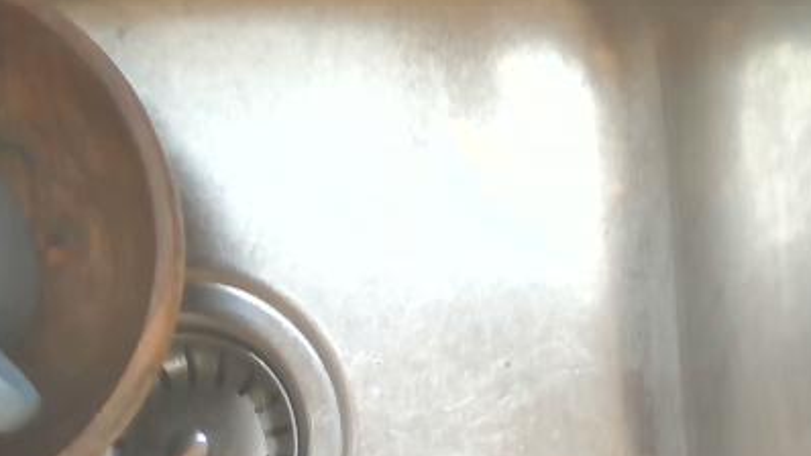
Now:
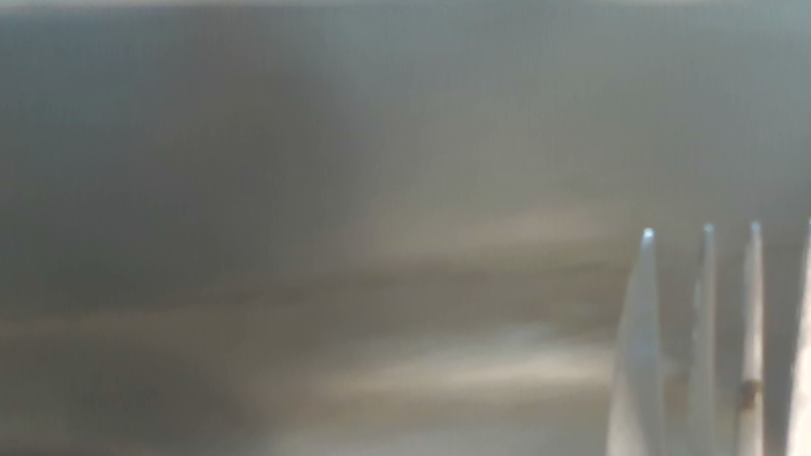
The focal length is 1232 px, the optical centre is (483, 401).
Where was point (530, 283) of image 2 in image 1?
out of view
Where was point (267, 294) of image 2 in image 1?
out of view
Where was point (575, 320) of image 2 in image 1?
out of view
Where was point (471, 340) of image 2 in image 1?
out of view
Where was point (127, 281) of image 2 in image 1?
out of view
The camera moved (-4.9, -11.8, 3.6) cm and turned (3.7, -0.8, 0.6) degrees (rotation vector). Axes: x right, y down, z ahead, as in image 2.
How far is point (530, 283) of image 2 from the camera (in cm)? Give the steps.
Same point in image 1: out of view, so can't triangulate
Depth: about 37.0 cm
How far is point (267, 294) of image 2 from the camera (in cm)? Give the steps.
Same point in image 1: out of view, so can't triangulate
Depth: about 37.3 cm
